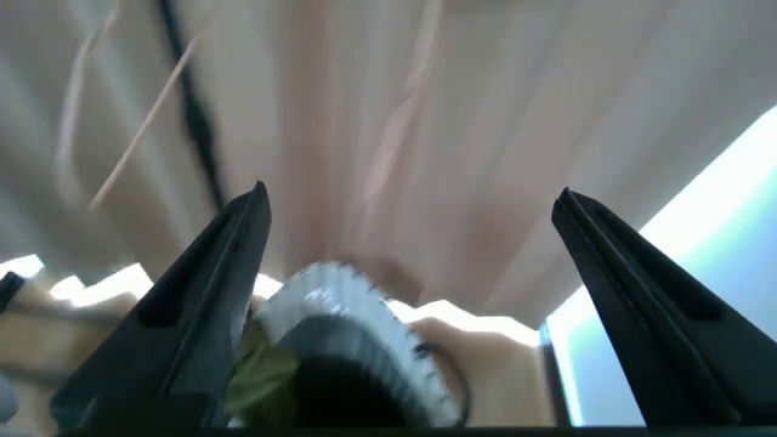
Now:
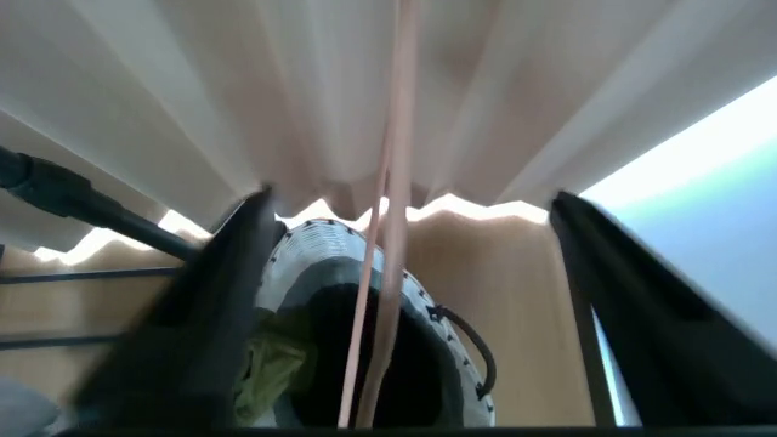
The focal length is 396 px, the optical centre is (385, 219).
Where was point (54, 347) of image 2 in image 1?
[27, 386]
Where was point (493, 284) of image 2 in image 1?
[477, 397]
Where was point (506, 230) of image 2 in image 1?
[491, 345]
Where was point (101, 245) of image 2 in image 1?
[114, 294]
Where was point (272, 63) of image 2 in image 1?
[322, 137]
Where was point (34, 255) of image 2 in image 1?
[50, 293]
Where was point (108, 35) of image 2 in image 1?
[222, 94]
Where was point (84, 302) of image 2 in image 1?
[77, 345]
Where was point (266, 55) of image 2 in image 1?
[319, 129]
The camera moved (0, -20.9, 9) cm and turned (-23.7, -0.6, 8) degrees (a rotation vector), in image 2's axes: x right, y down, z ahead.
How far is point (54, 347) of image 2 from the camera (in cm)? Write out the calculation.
In image 1: (27, 386)
Lens distortion: small
Corrected for the turn = (27, 386) rotated by (23.7, 0.6, -8) degrees = (82, 255)
Parallax in y = 255 − 347 = -92 px
Pixels from centre = 255 − 219 = 36 px
Depth = (focal length × move down − pixels from centre × move ahead) / parallax = (396 × (-20.9) − 36 × 9) / (-92) = (-8276.4 − 324) / (-92) = -8600.4 / (-92) = 93.5 cm
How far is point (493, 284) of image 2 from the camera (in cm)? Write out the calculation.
In image 1: (477, 397)
Lens distortion: small
Corrected for the turn = (477, 397) rotated by (23.7, 0.6, -8) degrees = (485, 210)
Parallax in y = 210 − 284 = -74 px
Pixels from centre = 210 − 219 = -9 px
Depth = (focal length × move down − pixels from centre × move ahead) / parallax = (396 × (-20.9) − (-9) × 9) / (-74) = (-8276.4 − (-81)) / (-74) = -8195.4 / (-74) = 110.7 cm
